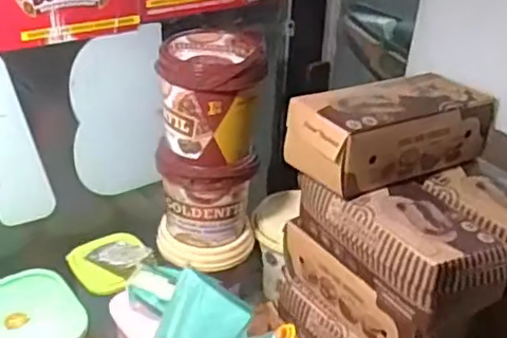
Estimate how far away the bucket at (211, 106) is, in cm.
78.6
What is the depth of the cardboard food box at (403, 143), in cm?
67.8
